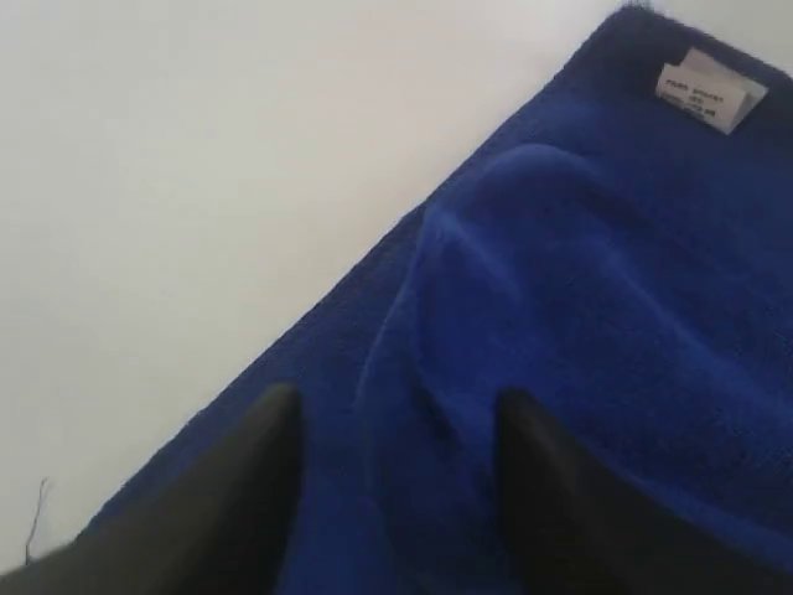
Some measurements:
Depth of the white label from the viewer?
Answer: 18.8 centimeters.
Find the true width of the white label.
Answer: 1.7 centimeters.
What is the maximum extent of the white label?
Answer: 2.9 centimeters.
